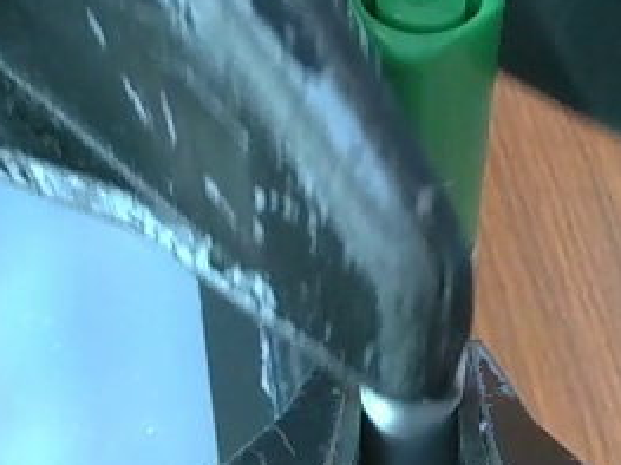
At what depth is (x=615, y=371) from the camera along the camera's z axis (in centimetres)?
27.9

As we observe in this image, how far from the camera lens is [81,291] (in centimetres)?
58.1

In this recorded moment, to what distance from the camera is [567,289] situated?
0.980ft

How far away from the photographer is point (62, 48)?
74 millimetres

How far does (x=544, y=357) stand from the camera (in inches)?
11.89

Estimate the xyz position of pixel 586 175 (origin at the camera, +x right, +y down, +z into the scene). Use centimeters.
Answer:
(9.1, -1.9, 29.9)

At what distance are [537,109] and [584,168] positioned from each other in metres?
0.032

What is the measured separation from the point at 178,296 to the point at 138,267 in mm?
49

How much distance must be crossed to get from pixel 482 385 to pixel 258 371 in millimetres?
310

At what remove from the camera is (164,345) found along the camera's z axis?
492 mm

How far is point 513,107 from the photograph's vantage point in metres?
0.329

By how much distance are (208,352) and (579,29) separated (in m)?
0.397

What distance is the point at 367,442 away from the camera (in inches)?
4.20

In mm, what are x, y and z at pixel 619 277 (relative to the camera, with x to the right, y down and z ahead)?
(97, 14, 283)

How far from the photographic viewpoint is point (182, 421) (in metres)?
0.465

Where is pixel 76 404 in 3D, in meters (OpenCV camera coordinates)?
(-0.135, 0.101, 0.560)
